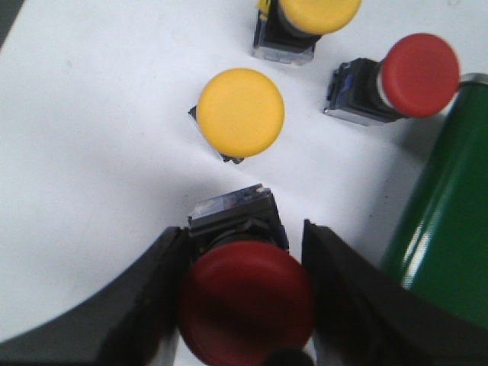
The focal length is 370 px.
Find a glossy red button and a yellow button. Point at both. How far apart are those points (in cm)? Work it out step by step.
Glossy red button: pixel (421, 66), depth ≈ 17.2 cm
Yellow button: pixel (239, 108), depth ≈ 16.0 cm
Offset across the image ≈ 8.5 cm
Depth offset = 17.2 - 16.0 = 1.2 cm
Distance = √(offset across the image² + depth offset²) = √(8.5² + 1.2²) = 8.6 cm
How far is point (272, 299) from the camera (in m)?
0.100
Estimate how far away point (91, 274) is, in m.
0.226
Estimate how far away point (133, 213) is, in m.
0.229
